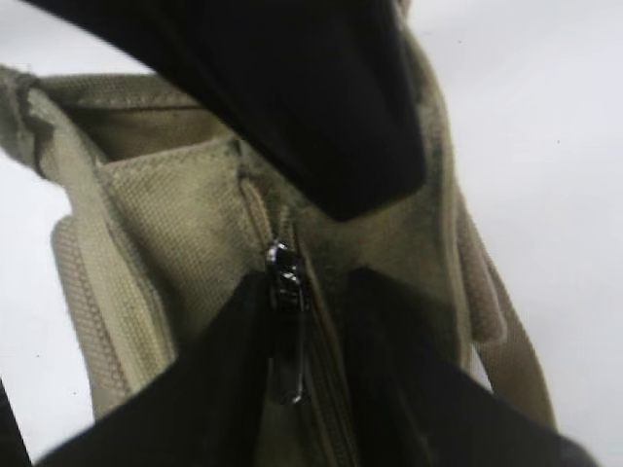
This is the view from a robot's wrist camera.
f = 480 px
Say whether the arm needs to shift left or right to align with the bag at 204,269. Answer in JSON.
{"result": "left"}
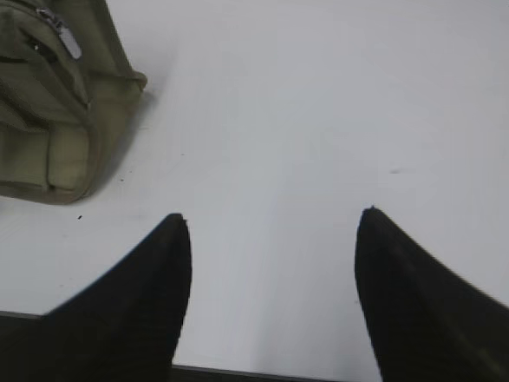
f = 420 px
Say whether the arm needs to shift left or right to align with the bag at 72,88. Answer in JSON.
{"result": "left"}
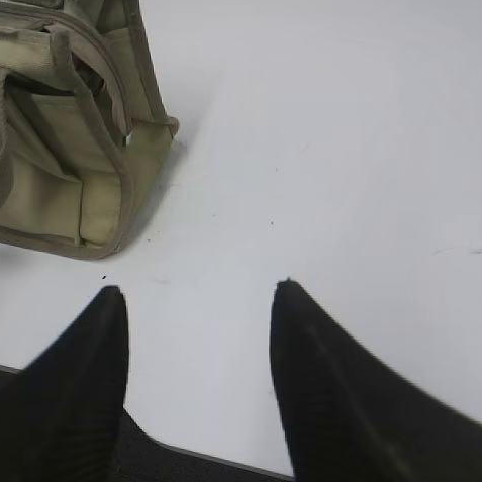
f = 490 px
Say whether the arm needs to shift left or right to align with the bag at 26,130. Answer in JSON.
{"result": "left"}
